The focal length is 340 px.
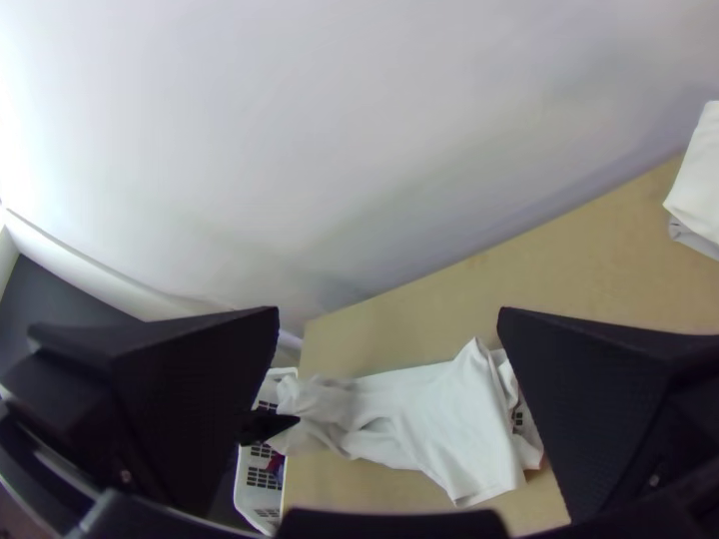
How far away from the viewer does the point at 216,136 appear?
502 millimetres

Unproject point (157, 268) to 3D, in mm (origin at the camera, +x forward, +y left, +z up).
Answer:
(956, 644, -13)

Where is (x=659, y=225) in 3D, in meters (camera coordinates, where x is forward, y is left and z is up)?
(0.298, -0.365, 0.042)

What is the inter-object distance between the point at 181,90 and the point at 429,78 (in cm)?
36.9

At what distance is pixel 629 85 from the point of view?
30.4cm

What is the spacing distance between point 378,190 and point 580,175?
1.151 ft

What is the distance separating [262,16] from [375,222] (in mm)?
429

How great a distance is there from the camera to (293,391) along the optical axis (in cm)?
62.8

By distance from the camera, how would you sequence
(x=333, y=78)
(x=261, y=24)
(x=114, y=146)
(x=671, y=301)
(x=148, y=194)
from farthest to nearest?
(x=148, y=194)
(x=114, y=146)
(x=333, y=78)
(x=261, y=24)
(x=671, y=301)

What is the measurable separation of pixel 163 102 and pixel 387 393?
2.076 ft

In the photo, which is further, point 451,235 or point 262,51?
point 451,235

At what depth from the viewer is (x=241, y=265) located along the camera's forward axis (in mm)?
866

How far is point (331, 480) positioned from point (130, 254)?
0.85 meters

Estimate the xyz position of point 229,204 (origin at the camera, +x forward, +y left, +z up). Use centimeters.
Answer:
(65.6, 26.8, 12.6)

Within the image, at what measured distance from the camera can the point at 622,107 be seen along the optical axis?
1.104ft

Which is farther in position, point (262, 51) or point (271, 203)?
point (271, 203)

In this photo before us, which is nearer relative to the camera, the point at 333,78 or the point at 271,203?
the point at 333,78

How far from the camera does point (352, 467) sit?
608 millimetres

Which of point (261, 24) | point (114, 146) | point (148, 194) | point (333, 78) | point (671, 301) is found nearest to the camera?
point (671, 301)

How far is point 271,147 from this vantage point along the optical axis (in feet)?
1.71

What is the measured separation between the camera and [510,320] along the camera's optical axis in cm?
9.5

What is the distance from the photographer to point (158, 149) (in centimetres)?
52.9

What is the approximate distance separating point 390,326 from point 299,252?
27.5 cm
